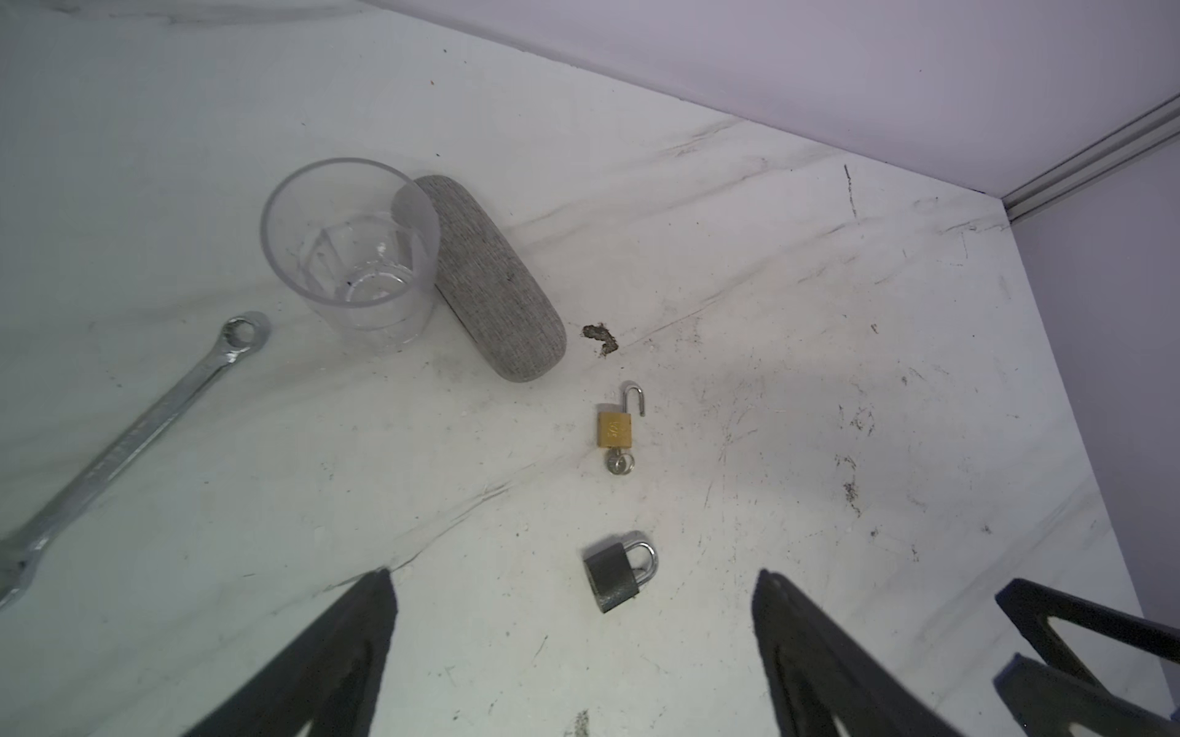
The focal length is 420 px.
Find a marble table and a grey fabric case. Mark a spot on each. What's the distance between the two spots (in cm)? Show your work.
Marble table: at (829, 382), depth ≈ 39.1 cm
Grey fabric case: at (498, 281), depth ≈ 28.7 cm
Difference in the image plane ≈ 30.1 cm
Depth difference = 39.1 − 28.7 = 10.4 cm
Distance = √(difference in the image plane² + depth difference²) = √(30.1² + 10.4²) = 31.8 cm
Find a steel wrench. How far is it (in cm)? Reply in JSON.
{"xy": [127, 440], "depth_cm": 23.4}
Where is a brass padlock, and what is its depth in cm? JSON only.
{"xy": [616, 428], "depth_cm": 30.7}
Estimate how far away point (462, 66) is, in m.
0.38
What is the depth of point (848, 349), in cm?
41.1
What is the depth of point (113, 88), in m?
0.29
